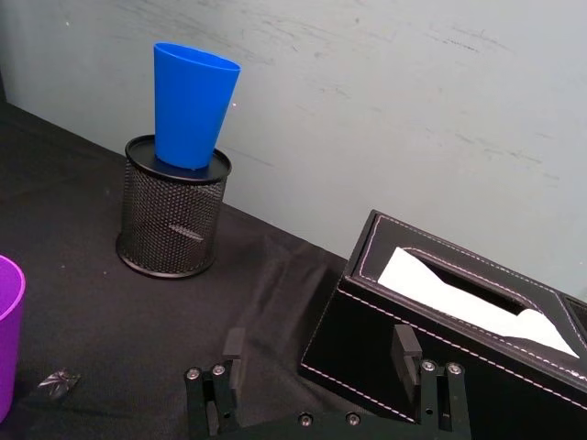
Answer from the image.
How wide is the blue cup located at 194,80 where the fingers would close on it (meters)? 0.050 meters.
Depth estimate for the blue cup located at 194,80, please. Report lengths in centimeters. 24.4 centimeters.
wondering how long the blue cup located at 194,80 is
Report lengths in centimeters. 9.4 centimeters.
